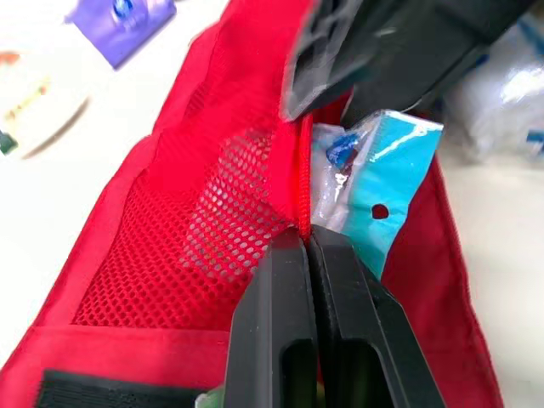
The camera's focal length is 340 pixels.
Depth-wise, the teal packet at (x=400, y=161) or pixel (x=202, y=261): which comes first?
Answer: The teal packet at (x=400, y=161) is in front.
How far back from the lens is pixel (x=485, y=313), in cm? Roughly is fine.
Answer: I'd say 9 centimeters.
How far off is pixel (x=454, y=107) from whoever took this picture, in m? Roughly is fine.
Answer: Maybe 0.13 meters.
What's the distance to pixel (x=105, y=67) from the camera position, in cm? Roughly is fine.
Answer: Around 41 centimeters.
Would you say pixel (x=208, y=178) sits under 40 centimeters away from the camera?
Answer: yes
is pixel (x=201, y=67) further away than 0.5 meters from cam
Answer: no
